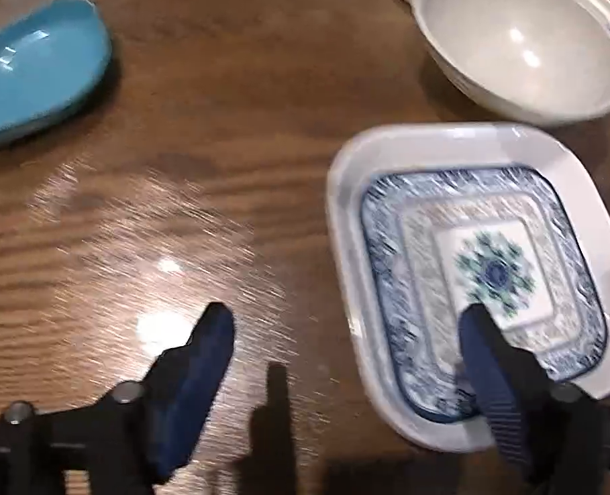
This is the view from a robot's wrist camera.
What's the depth to pixel x=23, y=282?
Answer: ~172 mm
Give the depth of pixel x=166, y=212 relative to the camera.
Answer: ~193 mm
Give me the range from the camera to pixel x=288, y=51.
Answer: ~248 mm
Depth estimate for pixel x=317, y=127, please.
Answer: ~220 mm
What depth does the camera see pixel x=449, y=182 at?
Answer: ~201 mm
How far away from the viewer does pixel x=260, y=155 sit?
Answer: ~210 mm
